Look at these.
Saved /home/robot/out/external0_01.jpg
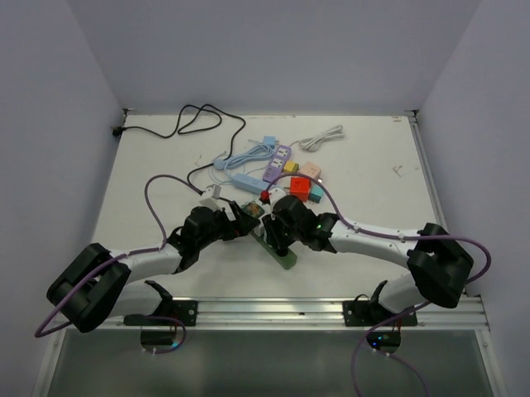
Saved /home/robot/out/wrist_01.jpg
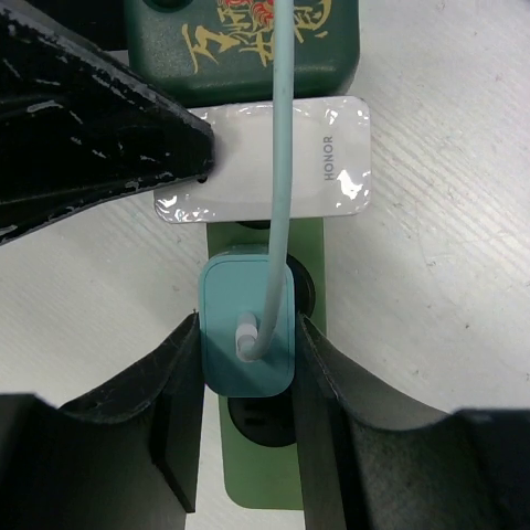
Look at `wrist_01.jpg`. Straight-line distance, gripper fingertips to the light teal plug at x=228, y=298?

28 mm

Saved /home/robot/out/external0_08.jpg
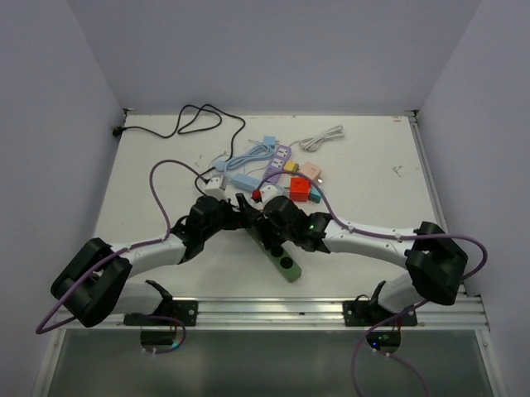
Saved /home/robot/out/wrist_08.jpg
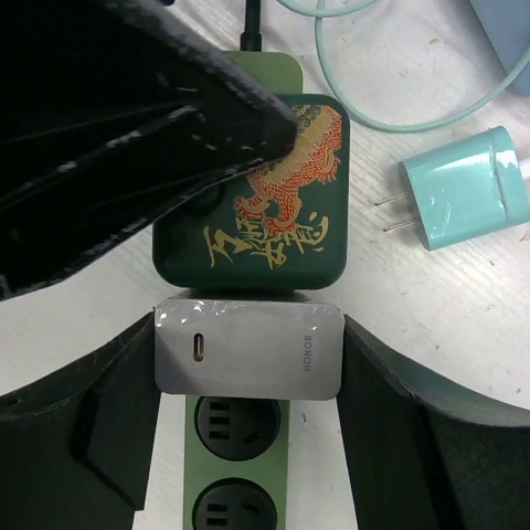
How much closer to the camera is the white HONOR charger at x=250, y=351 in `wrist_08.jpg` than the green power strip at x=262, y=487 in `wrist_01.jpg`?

44 mm

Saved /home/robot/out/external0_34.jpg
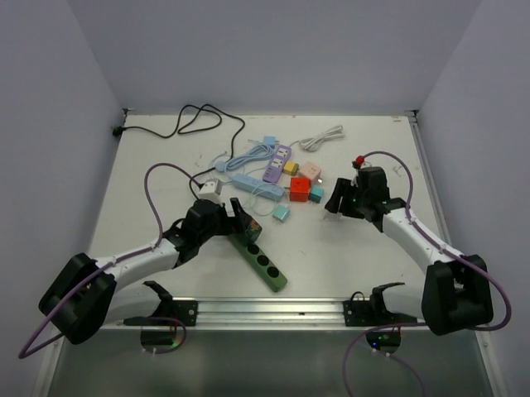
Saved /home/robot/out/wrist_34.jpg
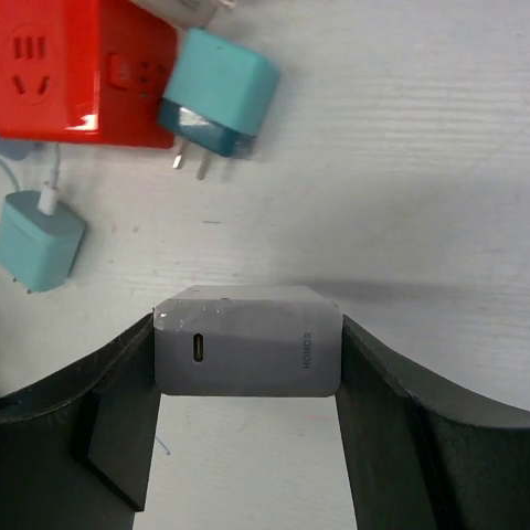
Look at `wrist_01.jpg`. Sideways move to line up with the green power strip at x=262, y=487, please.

5 mm right

